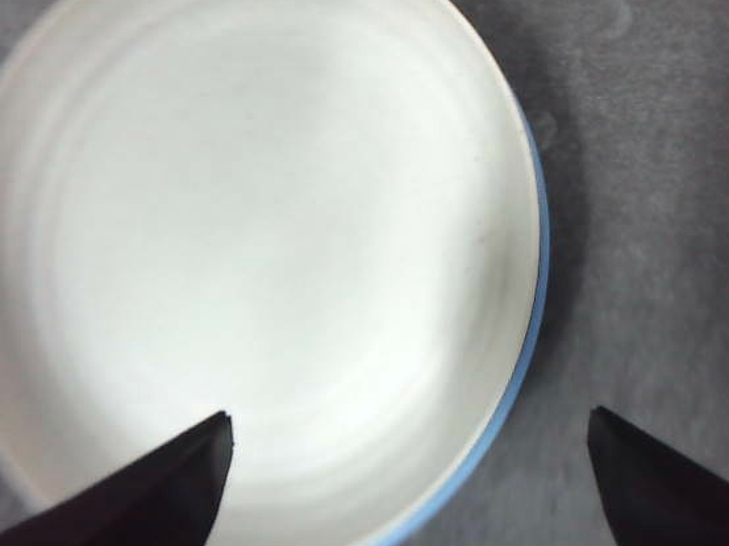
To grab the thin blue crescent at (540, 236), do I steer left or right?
right
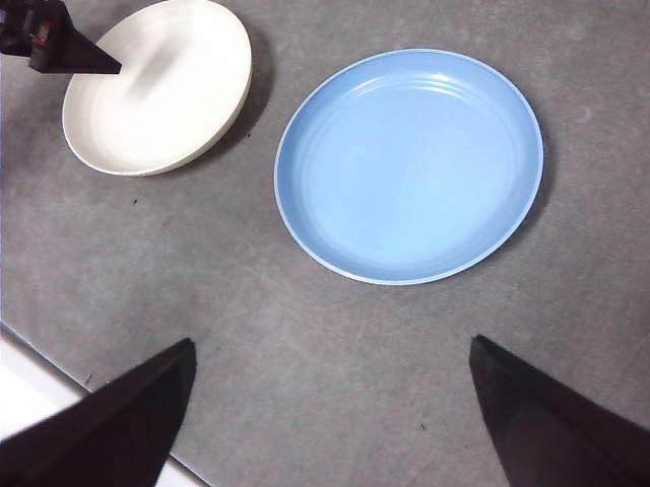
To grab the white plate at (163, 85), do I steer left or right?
left
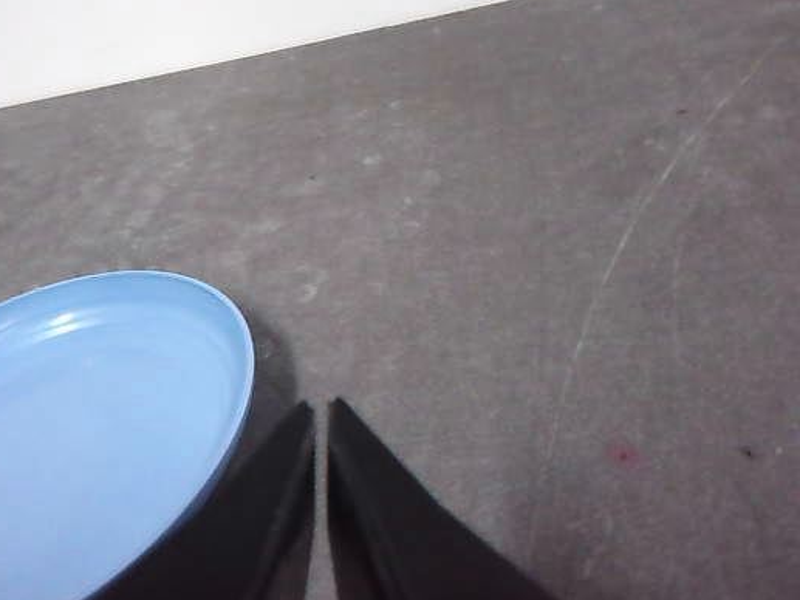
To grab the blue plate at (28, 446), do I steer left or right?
left
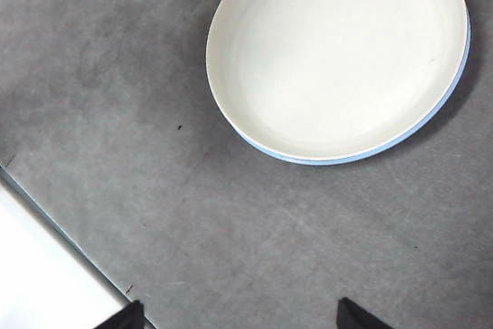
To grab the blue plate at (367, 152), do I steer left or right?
right
